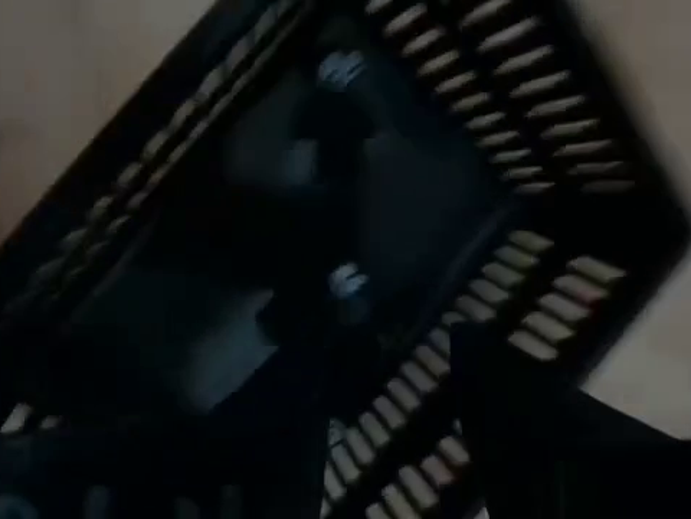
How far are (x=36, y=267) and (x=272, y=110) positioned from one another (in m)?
0.069

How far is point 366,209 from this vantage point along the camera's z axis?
0.450 feet

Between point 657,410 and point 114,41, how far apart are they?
0.254 meters

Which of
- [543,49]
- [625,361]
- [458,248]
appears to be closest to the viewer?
[543,49]

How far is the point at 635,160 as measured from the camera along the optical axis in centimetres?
10.4

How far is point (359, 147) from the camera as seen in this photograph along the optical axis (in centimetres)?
13.2

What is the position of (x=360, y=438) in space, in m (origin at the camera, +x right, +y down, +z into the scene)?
(0.005, 0.054, 0.139)

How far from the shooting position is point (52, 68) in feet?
0.357

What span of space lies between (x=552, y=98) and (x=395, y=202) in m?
0.051

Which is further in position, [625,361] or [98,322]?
[625,361]

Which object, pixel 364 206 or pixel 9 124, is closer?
pixel 9 124

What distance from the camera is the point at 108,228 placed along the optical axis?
11.6 cm

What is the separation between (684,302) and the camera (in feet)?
0.644

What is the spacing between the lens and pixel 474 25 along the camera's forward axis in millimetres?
104

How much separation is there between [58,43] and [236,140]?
4.3cm

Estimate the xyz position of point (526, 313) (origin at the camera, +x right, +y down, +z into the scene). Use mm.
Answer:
(51, 15, 129)

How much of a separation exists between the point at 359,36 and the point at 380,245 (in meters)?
0.058

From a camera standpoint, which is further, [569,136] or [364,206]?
[364,206]

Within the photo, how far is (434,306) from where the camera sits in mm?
149

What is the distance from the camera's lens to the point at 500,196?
148 millimetres

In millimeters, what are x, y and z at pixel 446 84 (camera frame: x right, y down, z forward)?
(28, -48, 127)

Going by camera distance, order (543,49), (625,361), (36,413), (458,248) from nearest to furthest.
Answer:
(543,49), (36,413), (458,248), (625,361)

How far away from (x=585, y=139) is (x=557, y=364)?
57mm
